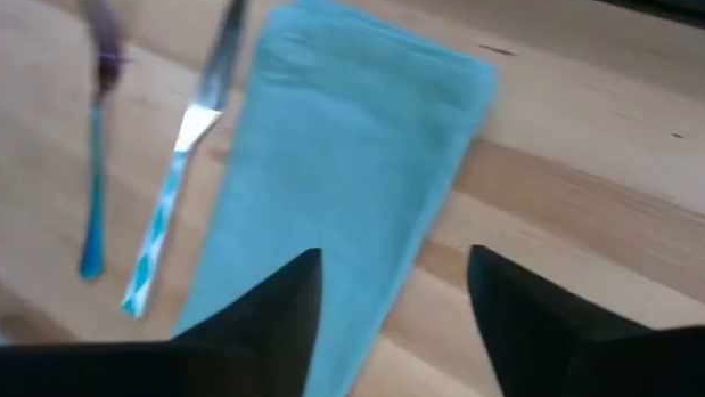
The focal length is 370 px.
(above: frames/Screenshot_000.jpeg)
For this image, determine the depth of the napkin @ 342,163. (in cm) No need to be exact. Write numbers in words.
Nineteen centimetres.
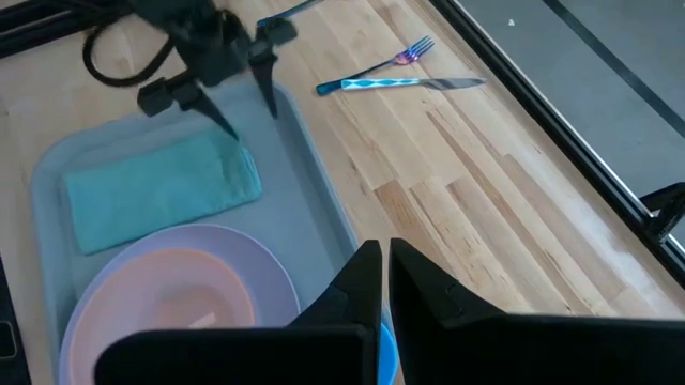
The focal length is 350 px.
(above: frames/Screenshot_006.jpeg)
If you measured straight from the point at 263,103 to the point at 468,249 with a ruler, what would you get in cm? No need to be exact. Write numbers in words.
Thirty-five centimetres.
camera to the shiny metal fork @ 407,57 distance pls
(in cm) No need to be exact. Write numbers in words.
Fifty-six centimetres.
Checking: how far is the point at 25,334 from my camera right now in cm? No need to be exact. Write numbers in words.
Thirty-nine centimetres.
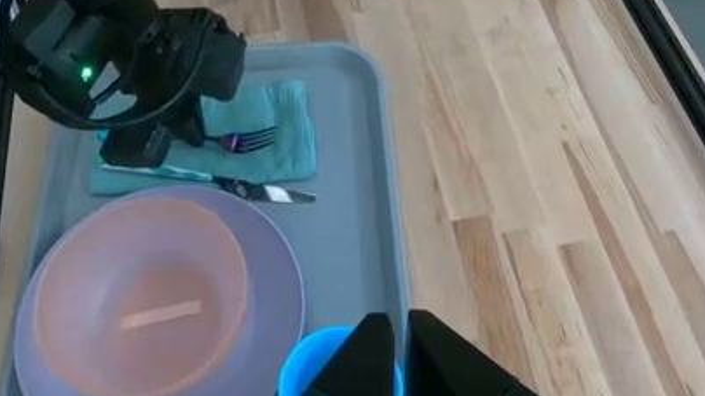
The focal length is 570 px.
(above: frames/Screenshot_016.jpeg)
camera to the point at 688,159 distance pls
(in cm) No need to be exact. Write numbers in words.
Fifty-seven centimetres.
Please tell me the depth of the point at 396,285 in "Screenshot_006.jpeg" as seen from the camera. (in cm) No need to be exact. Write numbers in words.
Eight centimetres.
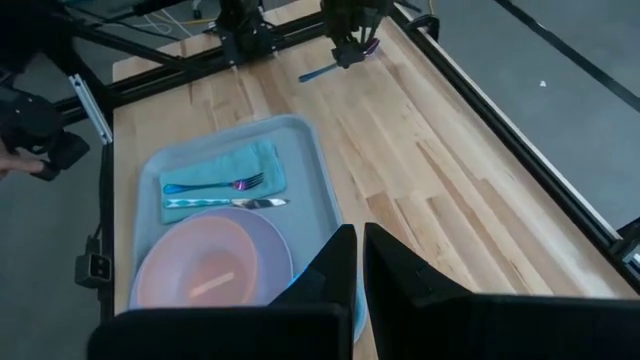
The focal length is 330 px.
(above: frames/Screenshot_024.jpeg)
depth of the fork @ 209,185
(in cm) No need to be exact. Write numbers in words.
Sixty-one centimetres.
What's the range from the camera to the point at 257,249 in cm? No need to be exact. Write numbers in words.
Fifty-one centimetres.
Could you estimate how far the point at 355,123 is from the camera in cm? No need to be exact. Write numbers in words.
Sixty-six centimetres.
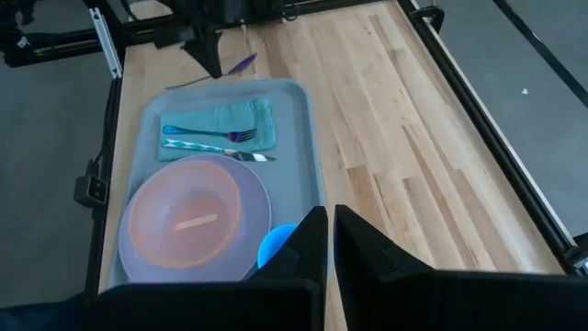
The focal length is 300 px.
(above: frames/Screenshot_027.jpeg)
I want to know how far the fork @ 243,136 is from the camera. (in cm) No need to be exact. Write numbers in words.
Fifty-nine centimetres.
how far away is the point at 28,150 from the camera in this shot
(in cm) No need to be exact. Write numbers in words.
One hundred seventy centimetres.
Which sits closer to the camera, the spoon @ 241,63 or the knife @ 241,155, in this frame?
The knife.
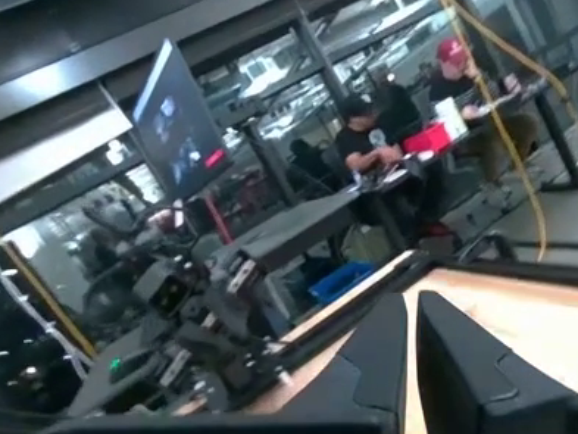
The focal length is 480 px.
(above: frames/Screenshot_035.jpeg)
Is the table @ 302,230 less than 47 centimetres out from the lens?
No.
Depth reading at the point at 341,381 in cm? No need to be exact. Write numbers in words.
Six centimetres.
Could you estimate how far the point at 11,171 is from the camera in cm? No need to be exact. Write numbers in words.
Three hundred forty centimetres.
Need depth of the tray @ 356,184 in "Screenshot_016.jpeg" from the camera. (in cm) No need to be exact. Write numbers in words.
Fifty-seven centimetres.
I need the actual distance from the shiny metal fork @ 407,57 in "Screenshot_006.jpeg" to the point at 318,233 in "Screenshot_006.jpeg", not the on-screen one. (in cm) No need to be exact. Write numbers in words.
Thirty-three centimetres.
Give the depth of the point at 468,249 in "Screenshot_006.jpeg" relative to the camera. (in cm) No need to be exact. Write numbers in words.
Forty-five centimetres.
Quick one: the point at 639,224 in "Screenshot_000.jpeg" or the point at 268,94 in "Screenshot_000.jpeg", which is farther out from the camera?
The point at 268,94 in "Screenshot_000.jpeg".
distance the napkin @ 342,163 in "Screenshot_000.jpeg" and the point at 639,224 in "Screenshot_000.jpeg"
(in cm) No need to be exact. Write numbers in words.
Fourteen centimetres.
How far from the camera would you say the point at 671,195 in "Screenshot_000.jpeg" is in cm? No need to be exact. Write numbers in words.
Fifteen centimetres.
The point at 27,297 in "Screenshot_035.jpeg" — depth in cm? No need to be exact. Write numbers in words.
Three hundred forty-eight centimetres.
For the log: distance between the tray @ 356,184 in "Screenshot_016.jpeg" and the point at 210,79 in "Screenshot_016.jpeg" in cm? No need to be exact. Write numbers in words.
Eighteen centimetres.
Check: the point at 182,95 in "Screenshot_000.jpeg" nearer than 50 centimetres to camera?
Yes.
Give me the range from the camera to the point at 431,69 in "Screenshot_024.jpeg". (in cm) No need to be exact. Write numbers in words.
Seventy-one centimetres.
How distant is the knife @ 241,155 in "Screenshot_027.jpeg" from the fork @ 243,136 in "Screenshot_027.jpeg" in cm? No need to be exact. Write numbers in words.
Four centimetres.
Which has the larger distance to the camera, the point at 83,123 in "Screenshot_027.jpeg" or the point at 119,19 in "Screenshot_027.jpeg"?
The point at 83,123 in "Screenshot_027.jpeg".
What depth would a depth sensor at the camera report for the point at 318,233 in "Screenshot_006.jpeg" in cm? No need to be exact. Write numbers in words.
Forty-four centimetres.
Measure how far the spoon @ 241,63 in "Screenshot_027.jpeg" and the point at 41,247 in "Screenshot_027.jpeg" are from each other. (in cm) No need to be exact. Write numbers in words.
One hundred forty-five centimetres.
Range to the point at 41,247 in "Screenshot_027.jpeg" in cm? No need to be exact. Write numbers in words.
One hundred forty-one centimetres.
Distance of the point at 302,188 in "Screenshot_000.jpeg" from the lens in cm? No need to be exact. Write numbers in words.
Twenty centimetres.
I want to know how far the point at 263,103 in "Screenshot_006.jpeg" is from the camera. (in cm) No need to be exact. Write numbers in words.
Fifty-one centimetres.
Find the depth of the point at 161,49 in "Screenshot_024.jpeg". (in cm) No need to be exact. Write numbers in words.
Eighty-nine centimetres.
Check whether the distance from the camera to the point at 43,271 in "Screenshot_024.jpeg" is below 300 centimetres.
Yes.
